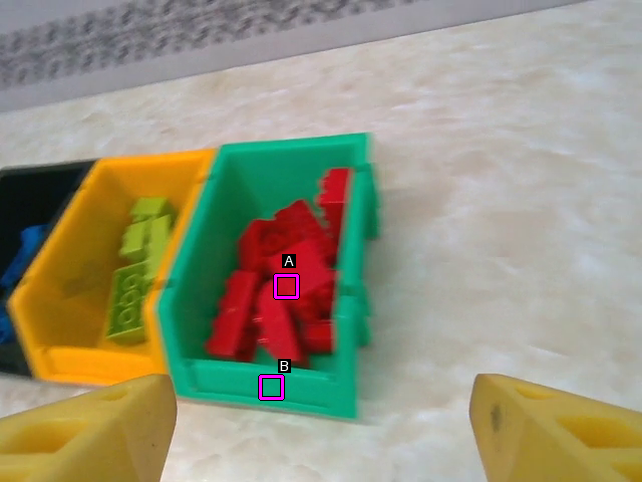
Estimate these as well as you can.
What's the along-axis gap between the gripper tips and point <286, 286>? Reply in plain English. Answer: Along the tool axis, point <286, 286> sits beyond the tool tip by 0.146 metres.
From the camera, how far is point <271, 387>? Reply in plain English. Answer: Point <271, 387> has a depth from the camera of 0.235 metres.
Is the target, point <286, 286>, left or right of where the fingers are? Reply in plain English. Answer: To reach point <286, 286>, the hand has to go left.
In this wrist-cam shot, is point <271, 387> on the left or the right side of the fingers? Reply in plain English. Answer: Compared with the jaws, point <271, 387> is off to the left.
